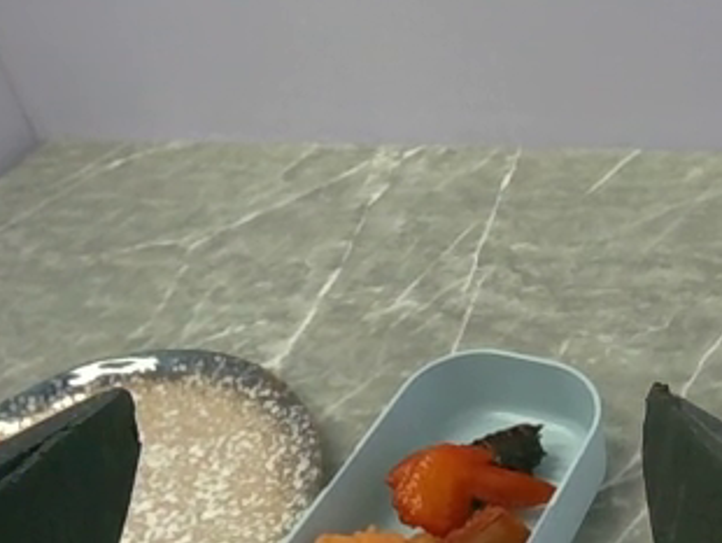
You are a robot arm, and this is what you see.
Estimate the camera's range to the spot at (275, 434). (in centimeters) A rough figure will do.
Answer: 50
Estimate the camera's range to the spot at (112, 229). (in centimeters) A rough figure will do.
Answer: 78
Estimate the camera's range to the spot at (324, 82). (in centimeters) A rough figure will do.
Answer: 77
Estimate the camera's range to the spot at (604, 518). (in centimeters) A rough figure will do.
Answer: 41
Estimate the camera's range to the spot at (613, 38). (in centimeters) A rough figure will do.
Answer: 63
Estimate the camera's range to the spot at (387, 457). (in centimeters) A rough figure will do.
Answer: 44
